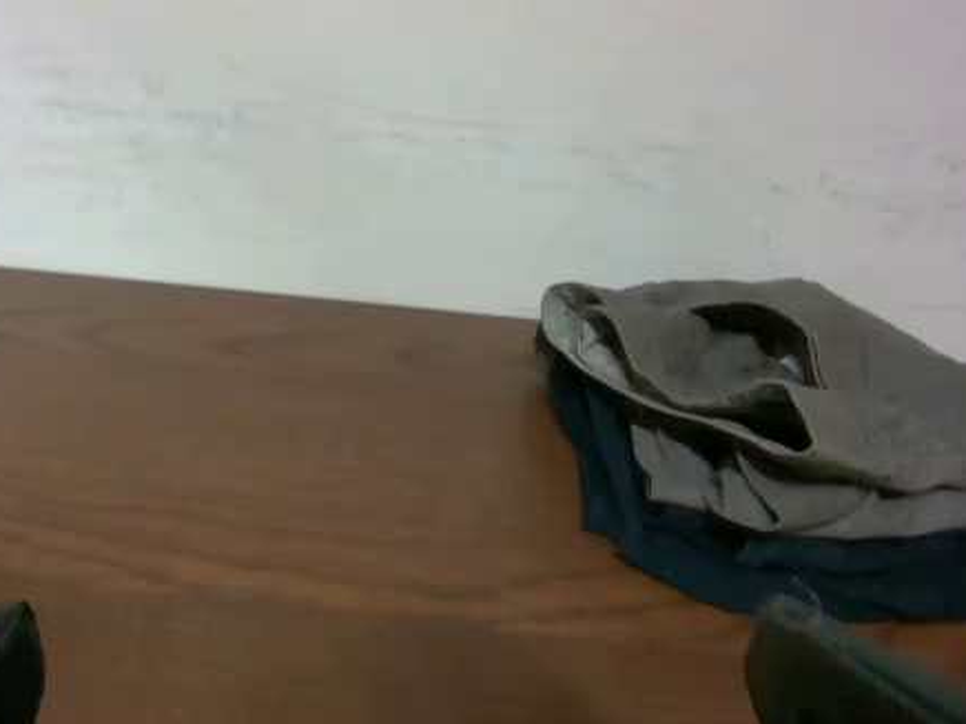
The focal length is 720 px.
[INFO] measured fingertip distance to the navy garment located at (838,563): 33.2 cm
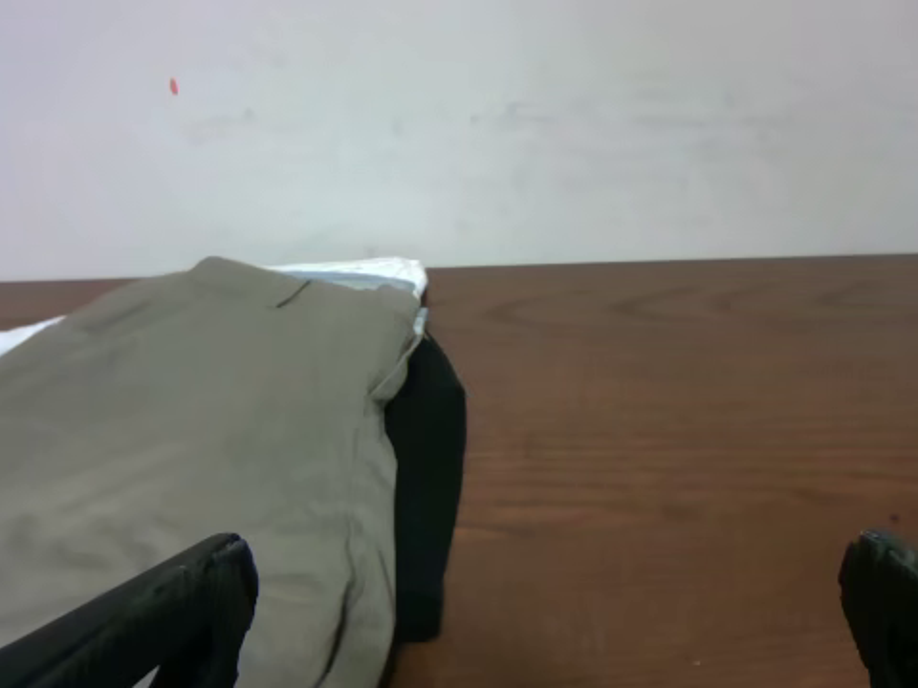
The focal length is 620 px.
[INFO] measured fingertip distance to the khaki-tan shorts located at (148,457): 31.8 cm
